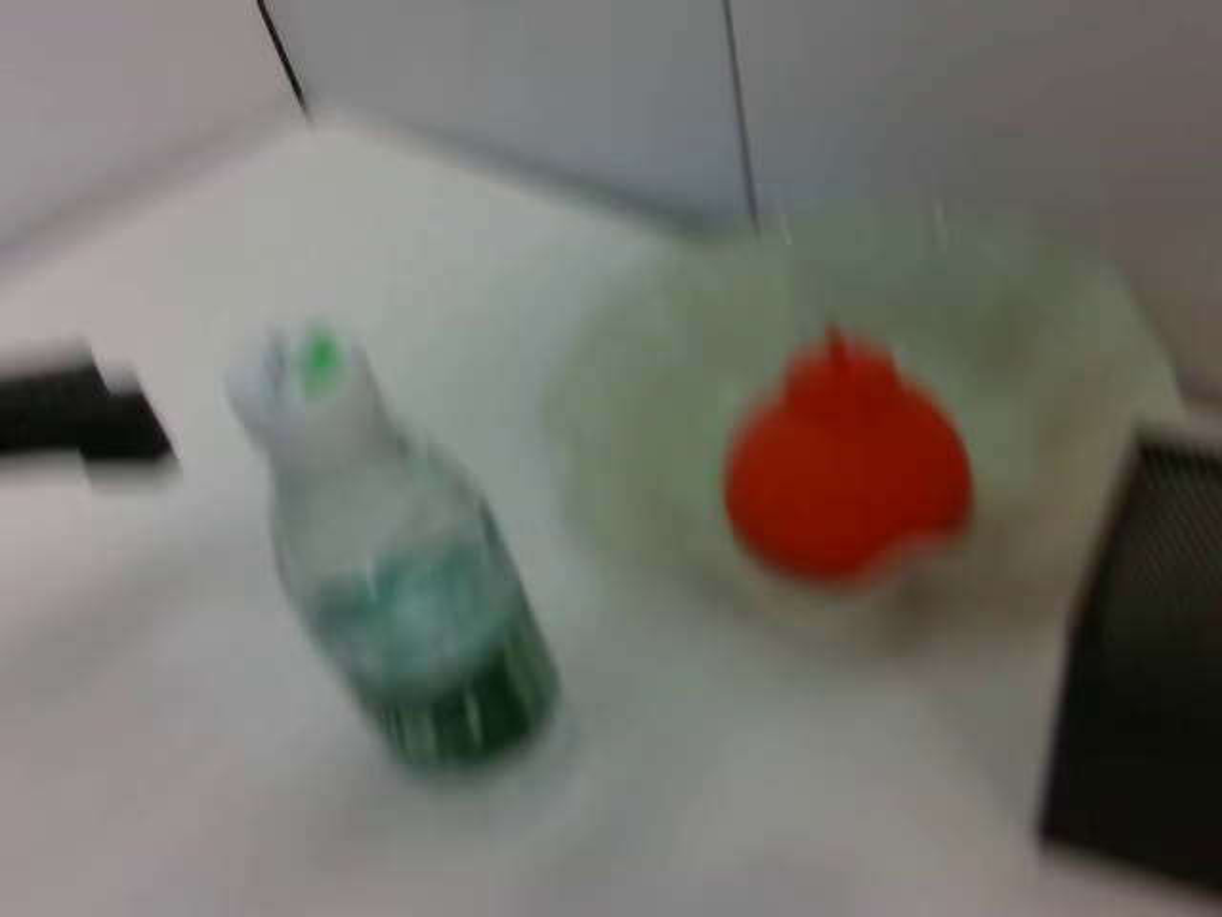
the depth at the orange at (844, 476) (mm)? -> Looks like 386 mm.
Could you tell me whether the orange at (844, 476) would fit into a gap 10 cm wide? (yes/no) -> Yes.
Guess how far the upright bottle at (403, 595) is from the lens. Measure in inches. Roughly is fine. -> Maybe 12 in.
